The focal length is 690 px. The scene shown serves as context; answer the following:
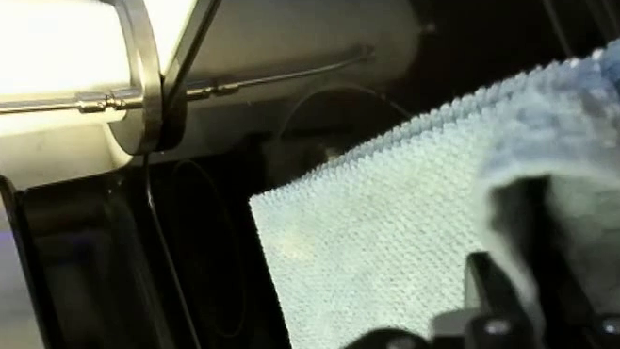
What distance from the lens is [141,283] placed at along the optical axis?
697 mm

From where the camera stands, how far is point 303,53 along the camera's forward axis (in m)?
0.376

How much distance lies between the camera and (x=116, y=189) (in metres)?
0.731

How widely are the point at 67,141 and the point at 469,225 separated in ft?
2.019

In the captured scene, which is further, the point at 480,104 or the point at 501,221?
the point at 480,104

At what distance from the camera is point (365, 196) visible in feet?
1.021

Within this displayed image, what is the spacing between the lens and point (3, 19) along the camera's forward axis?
0.572 m

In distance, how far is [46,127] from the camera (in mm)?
600

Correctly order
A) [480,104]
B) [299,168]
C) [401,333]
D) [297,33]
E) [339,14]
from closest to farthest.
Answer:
1. [401,333]
2. [480,104]
3. [339,14]
4. [297,33]
5. [299,168]

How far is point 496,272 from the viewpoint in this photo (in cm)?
15.2

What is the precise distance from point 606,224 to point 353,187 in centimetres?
16.3

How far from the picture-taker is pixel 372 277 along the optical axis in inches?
12.79

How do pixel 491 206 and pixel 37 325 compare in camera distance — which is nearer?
pixel 491 206

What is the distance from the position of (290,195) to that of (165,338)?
362 mm

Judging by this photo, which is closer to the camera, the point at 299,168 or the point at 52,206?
the point at 299,168

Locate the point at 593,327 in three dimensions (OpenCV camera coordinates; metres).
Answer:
(0.055, 0.030, 0.128)

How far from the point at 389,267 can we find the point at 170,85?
12.51 inches

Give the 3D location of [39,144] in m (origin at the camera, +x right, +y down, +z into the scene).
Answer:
(-0.280, -0.029, 0.770)

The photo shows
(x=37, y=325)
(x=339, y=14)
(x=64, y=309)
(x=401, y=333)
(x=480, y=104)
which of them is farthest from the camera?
(x=64, y=309)

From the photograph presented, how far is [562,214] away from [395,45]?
156 millimetres

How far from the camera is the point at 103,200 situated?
2.395 ft

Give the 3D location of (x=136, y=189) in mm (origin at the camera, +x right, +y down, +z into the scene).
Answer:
(-170, 16, 713)

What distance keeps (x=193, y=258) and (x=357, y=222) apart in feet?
1.083
